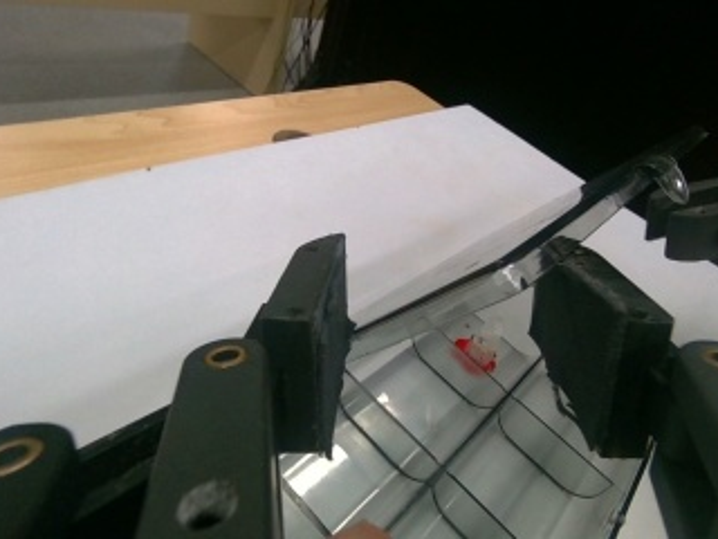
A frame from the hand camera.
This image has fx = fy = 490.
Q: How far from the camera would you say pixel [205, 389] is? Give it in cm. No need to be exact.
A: Around 6 centimeters.
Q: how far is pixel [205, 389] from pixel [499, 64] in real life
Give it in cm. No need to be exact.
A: Around 112 centimeters.
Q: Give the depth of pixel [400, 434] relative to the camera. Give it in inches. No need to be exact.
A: Around 9 inches.
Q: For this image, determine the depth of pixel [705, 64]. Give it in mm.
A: Around 733 millimeters.
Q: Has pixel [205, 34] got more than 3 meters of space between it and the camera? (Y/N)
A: N.
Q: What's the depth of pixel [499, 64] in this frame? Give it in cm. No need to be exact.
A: Around 103 centimeters.
